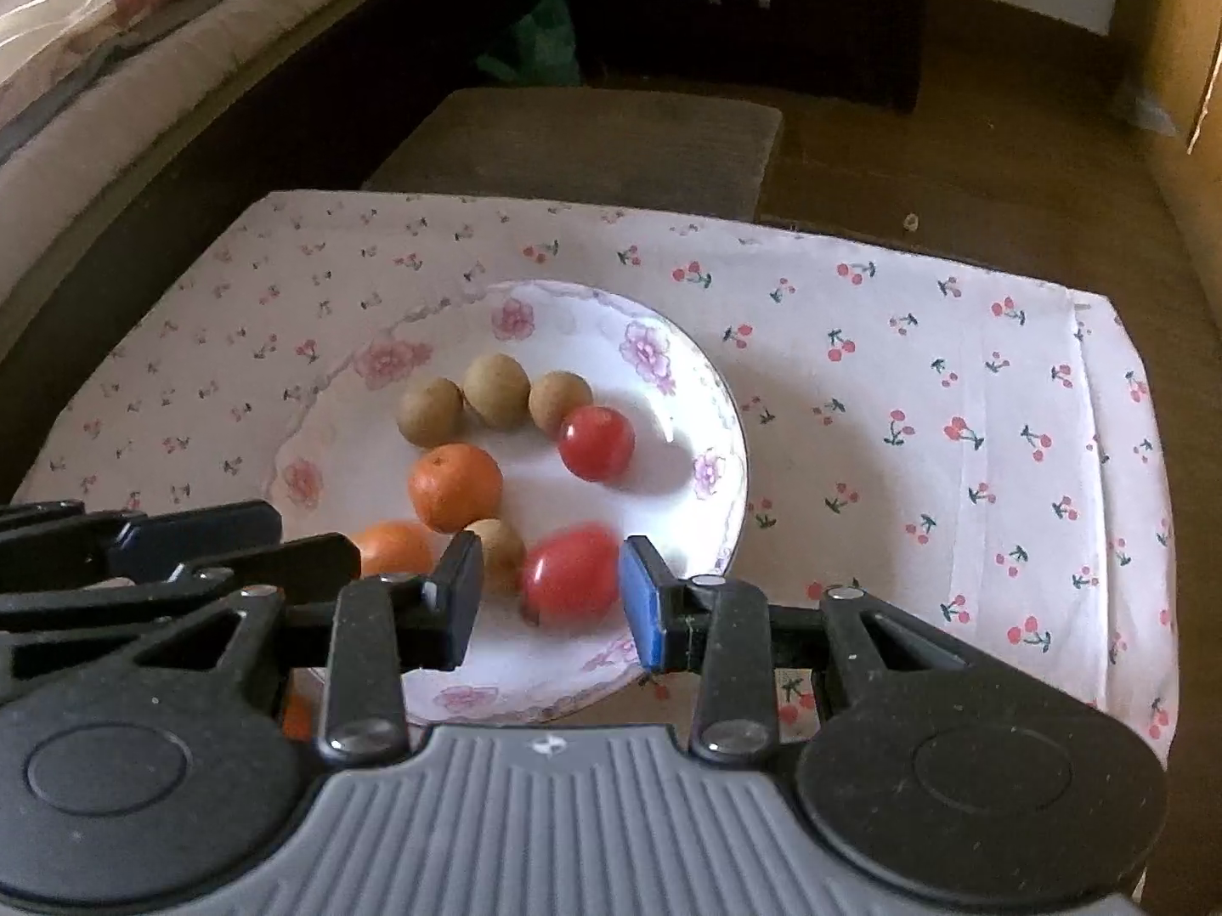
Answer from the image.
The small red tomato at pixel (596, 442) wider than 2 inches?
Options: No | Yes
No
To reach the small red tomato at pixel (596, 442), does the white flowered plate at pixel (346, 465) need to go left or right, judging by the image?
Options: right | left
right
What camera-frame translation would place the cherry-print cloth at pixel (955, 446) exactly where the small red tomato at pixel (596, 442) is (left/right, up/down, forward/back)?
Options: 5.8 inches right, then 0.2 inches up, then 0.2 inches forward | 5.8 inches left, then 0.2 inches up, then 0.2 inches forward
5.8 inches left, then 0.2 inches up, then 0.2 inches forward
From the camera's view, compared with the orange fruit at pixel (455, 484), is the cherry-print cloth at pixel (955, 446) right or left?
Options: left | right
right
